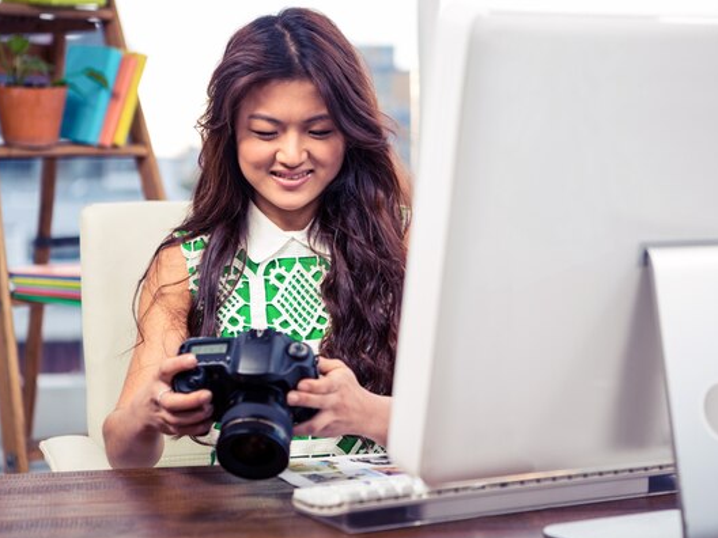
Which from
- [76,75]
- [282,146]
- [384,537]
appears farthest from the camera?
[76,75]

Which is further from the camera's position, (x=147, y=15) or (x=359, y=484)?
(x=147, y=15)

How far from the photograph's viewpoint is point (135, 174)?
3.48 meters

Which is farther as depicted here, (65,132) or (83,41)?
(83,41)

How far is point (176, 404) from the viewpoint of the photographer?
117 centimetres

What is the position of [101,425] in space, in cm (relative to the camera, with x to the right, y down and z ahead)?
(-36, 22, 172)

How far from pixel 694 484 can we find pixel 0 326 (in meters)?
1.97

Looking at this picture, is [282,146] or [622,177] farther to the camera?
[282,146]

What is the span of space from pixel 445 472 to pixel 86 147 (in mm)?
2033

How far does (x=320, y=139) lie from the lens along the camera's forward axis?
1.66m

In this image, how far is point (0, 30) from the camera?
9.43 ft

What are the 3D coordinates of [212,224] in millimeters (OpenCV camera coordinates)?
(-208, -63, 1739)

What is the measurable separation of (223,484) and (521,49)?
23.4 inches

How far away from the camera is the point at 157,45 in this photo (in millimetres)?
3283

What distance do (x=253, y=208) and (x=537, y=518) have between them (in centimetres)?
78

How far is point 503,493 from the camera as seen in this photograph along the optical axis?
1108mm

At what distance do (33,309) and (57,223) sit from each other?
1.17 feet

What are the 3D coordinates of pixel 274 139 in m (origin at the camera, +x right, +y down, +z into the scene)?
(-0.11, -0.17, 1.63)

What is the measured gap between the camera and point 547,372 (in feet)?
3.06

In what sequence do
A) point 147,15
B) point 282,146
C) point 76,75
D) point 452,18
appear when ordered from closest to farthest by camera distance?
point 452,18
point 282,146
point 76,75
point 147,15

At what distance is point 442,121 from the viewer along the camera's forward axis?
2.83 ft

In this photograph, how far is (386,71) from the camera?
3.42 metres

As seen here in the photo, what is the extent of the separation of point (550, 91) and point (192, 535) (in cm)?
49
